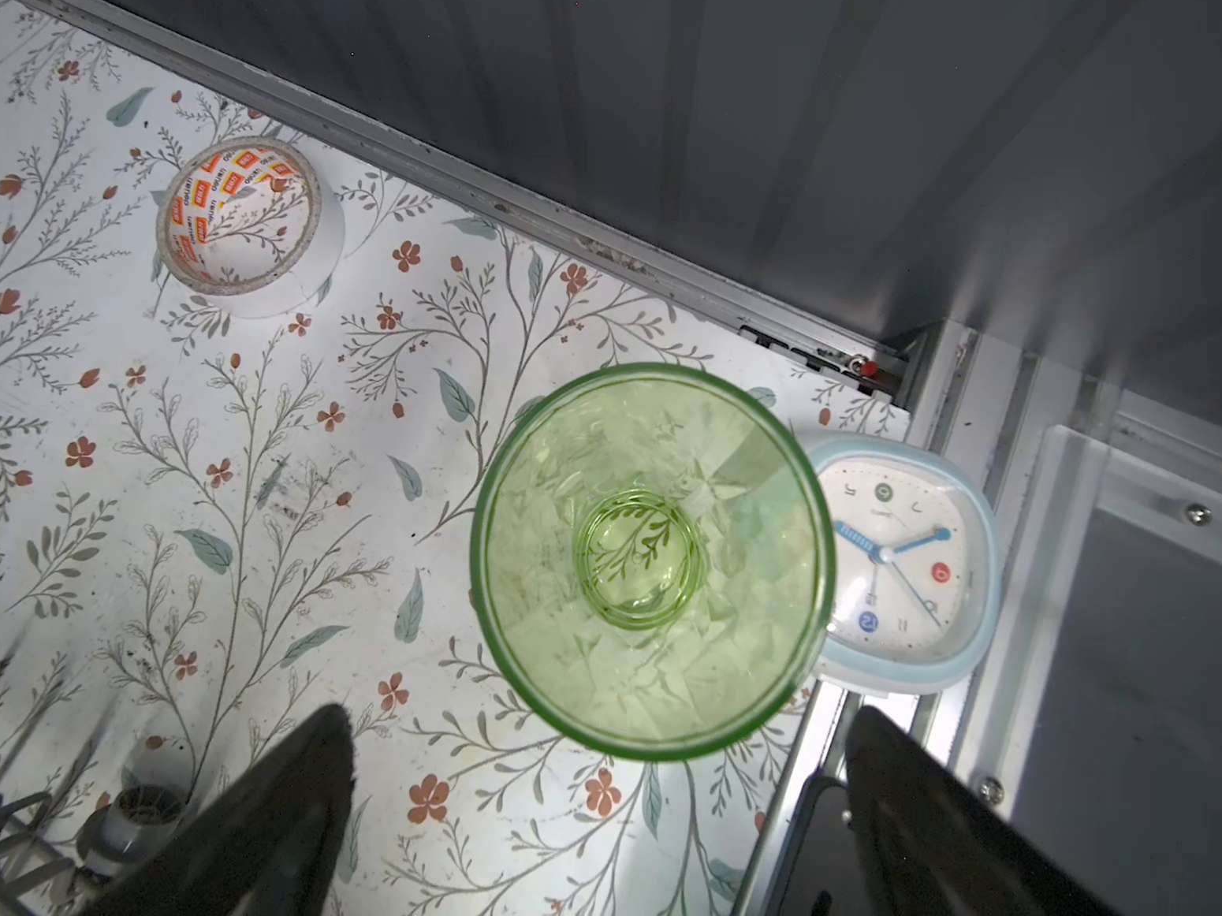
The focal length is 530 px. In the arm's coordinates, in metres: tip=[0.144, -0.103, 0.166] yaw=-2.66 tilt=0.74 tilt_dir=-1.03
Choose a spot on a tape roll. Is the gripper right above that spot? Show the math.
Tape roll: pixel (251, 231)
Going straight down, the gripper lands at: (614, 642)
Offset right in the image ≈ -0.206 m
Offset up in the image ≈ 0.211 m
Image right, in the arm's axes = (cos(yaw), sin(yaw)) = (cos(-2.66), sin(-2.66)) = (-0.886, -0.463)
Image up, in the arm's axes = (-sin(yaw), cos(yaw)) = (0.463, -0.886)
Move = offset right · image right + offset up · image up = -0.206 · (-0.886, -0.463) + 0.211 · (0.463, -0.886) = (0.280, -0.092) m
Target = tip + move = (0.144, -0.103) + (0.280, -0.092) = (0.424, -0.195) m
Length of the move = √(0.280² + (-0.092)²) = 0.295 m
Lined up (within 0.02 m)? 0.295 ≥ 0.02, so no
